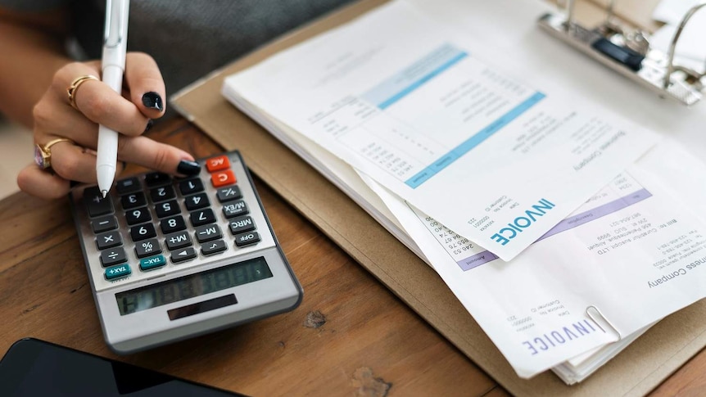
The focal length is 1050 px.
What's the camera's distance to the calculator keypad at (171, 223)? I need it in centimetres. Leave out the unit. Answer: 55
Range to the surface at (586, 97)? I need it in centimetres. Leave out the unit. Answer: 63
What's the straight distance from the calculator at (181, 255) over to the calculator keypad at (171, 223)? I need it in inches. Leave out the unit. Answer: 1
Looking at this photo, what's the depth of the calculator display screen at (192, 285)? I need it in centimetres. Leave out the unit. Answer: 53
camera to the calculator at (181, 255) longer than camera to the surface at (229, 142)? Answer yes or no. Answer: no
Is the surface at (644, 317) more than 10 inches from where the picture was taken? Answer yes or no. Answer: yes
